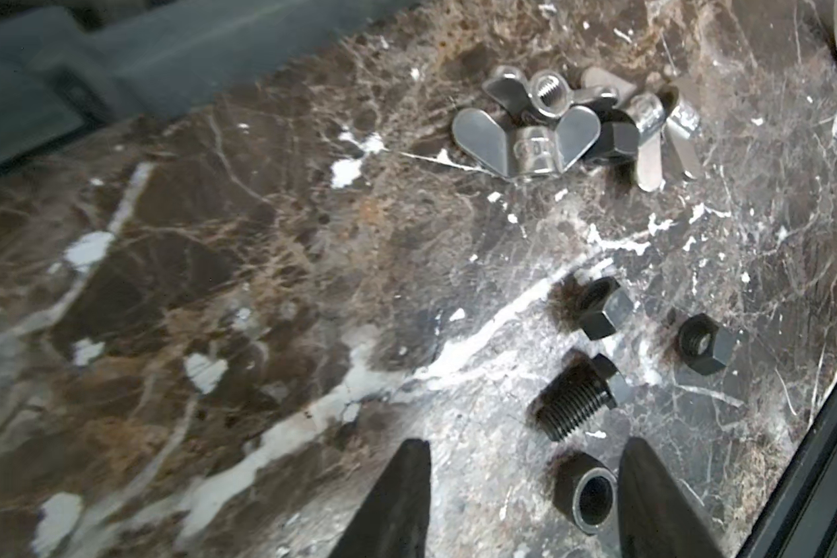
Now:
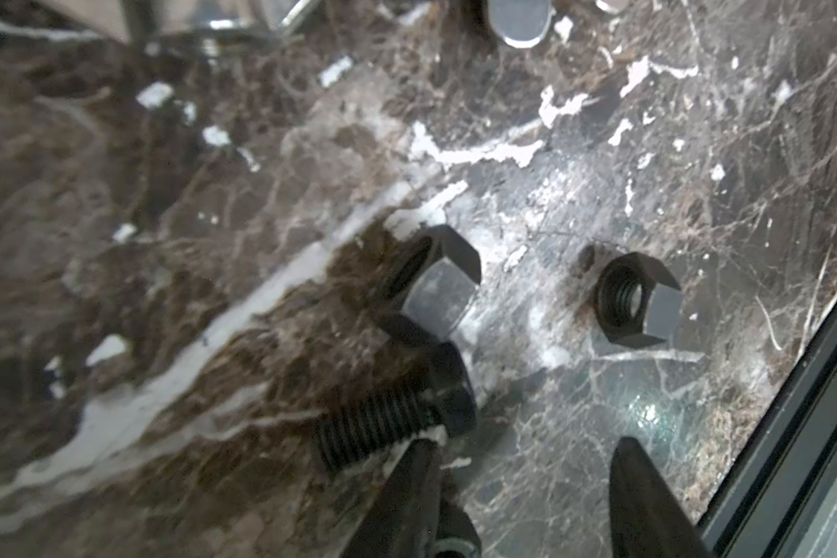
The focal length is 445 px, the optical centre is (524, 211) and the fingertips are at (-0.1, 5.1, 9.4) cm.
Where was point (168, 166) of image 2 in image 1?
[493, 230]
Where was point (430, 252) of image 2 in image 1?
[610, 288]
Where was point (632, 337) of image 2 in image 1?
[705, 361]
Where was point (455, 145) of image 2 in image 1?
[608, 238]
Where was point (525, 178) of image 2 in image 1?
[640, 262]
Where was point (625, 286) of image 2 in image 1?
[697, 334]
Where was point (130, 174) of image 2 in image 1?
[480, 231]
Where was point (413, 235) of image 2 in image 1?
[587, 283]
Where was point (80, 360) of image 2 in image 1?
[447, 317]
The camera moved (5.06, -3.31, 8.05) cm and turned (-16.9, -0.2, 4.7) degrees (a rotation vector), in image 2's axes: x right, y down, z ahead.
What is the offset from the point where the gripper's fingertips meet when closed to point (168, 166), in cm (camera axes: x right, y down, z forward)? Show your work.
Same point in image 1: (493, 230)
Lens distortion: small
With the camera's turn undone = (493, 230) rotated by (16.9, 0.2, -4.7) degrees = (490, 99)
Shift in x = 490 - 168 = 322 px
Pixels from centre = 490 - 524 = -34 px
Depth = (focal length * move right - pixels from centre * move ahead) / shift = (445 * 5.06 - (-34) * 8.05) / 322 = (2251.7 - (-273.7)) / 322 = 2525.4 / 322 = 7.8 cm
Right of the camera = (x - centre x) * depth / focal length = (168 - 524) * 7.8 / 445 = -6.2 cm
Down from the camera = (y - centre y) * depth / focal length = (166 - 211) * 7.8 / 445 = -0.8 cm
Offset = (right, down, depth) - fingertips = (-6.2, -0.8, 7.8) - (-0.1, 5.1, 9.4) = (-6.1, -5.9, -1.6) cm
Would the fingertips close on that exact spot? no
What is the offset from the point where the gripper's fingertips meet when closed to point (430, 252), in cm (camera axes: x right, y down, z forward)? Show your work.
Same point in image 1: (610, 288)
Lens distortion: small
With the camera's turn undone = (610, 288) rotated by (16.9, 0.2, -4.7) degrees = (612, 148)
Shift in x = 612 - 430 = 182 px
Pixels from centre = 612 - 524 = 88 px
Depth = (focal length * move right - pixels from centre * move ahead) / shift = (445 * 5.06 - 88 * 8.05) / 182 = (2251.7 - 708.4) / 182 = 1543.3 / 182 = 8.5 cm
Right of the camera = (x - centre x) * depth / focal length = (430 - 524) * 8.5 / 445 = -1.8 cm
Down from the camera = (y - centre y) * depth / focal length = (252 - 211) * 8.5 / 445 = 0.8 cm
Offset = (right, down, depth) - fingertips = (-1.8, 0.8, 8.5) - (-0.1, 5.1, 9.4) = (-1.7, -4.3, -0.9) cm
Would the fingertips close on that exact spot? no
